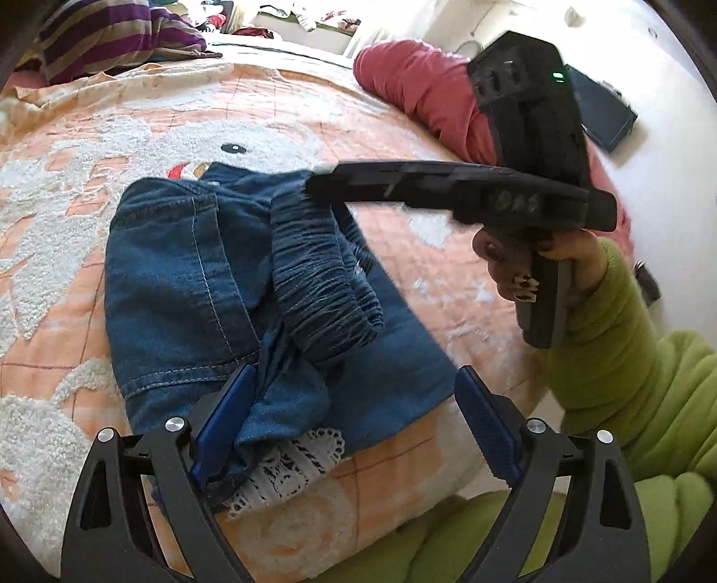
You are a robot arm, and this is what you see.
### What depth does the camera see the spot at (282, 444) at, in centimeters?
10.0 cm

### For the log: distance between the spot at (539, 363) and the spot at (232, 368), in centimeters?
30.8 cm

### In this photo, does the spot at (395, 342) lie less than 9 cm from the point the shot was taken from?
No

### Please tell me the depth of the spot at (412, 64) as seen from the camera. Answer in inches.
21.9 in

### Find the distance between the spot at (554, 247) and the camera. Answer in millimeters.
114 mm

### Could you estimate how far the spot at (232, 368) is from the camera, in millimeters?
103 mm

